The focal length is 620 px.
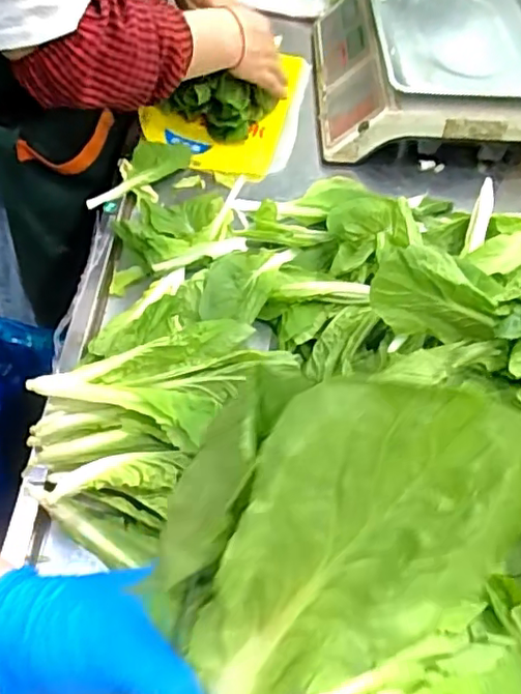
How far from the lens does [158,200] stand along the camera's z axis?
775 mm

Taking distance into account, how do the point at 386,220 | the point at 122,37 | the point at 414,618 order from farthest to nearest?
the point at 386,220
the point at 122,37
the point at 414,618

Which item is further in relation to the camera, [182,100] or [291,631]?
[182,100]

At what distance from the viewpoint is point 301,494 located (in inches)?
9.04

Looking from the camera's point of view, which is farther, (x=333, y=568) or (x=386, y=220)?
(x=386, y=220)

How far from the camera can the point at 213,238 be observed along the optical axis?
69.9 centimetres

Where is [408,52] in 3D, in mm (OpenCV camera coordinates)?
(194, -384, 831)

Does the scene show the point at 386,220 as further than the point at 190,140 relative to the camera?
No

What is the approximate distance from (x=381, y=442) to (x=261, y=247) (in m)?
0.53

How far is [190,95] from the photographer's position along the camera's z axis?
81.1 centimetres

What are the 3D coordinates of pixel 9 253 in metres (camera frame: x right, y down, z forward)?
(-0.369, -0.137, 0.932)

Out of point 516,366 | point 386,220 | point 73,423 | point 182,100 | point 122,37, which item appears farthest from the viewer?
point 182,100

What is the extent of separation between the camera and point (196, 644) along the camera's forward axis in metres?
0.27

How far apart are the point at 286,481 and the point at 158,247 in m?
0.49

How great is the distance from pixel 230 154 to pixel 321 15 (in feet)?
1.16

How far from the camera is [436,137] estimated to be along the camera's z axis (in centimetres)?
78.6

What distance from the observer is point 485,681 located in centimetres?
31.7

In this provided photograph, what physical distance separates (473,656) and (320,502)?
0.17 metres

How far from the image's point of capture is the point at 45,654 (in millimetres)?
273

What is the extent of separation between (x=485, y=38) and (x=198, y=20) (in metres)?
0.40

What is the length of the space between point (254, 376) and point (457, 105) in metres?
0.66

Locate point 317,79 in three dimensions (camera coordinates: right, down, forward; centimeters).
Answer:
(8.2, -38.0, 90.6)

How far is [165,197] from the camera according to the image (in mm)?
780
